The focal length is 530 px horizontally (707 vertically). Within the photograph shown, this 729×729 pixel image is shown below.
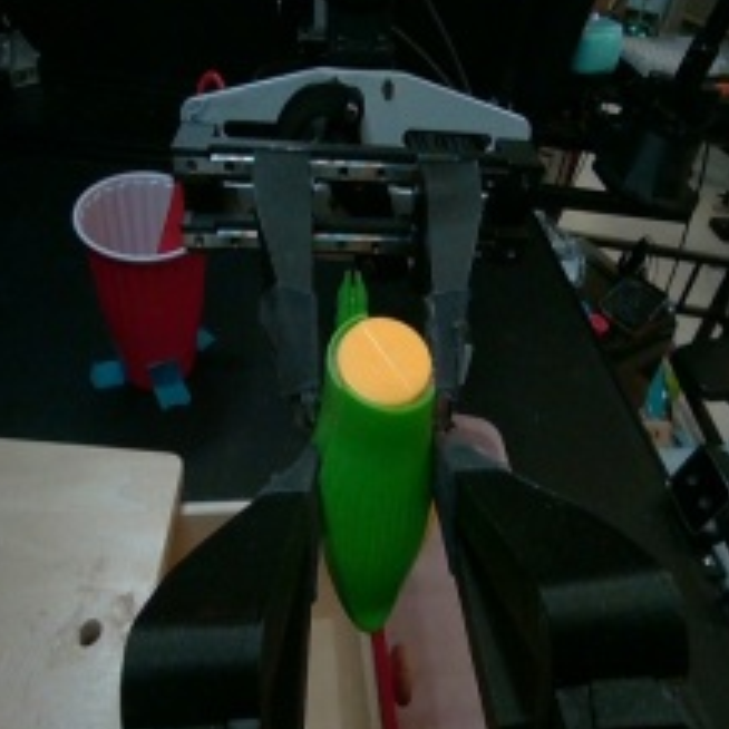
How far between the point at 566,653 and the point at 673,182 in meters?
0.712

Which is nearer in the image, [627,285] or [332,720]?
[332,720]

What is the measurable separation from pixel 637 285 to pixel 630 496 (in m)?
0.496

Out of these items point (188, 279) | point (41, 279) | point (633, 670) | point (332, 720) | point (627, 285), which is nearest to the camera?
point (633, 670)

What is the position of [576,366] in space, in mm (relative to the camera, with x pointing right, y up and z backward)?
(199, -1, -490)

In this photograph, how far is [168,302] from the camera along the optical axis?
0.347 m

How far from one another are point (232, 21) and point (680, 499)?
63.4cm

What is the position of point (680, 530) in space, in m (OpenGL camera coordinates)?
(0.239, -0.094, -0.391)

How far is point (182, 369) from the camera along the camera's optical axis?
0.388 meters

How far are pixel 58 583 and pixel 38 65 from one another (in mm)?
664

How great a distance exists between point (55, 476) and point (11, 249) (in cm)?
31.7

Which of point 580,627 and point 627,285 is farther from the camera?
point 627,285

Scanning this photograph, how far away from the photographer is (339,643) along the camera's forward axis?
286 mm

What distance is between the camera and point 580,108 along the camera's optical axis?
771mm

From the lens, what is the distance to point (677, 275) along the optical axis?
1.225m

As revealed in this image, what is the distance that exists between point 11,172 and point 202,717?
599 mm

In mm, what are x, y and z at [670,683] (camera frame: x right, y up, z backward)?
(42, -33, -70)

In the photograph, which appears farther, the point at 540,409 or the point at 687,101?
the point at 687,101

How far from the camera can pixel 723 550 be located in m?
0.384

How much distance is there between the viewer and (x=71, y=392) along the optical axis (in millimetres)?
374

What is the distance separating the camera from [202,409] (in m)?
0.385

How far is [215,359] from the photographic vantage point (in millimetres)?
417

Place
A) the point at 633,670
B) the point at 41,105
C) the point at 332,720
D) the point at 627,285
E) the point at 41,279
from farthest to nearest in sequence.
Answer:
the point at 627,285
the point at 41,105
the point at 41,279
the point at 332,720
the point at 633,670
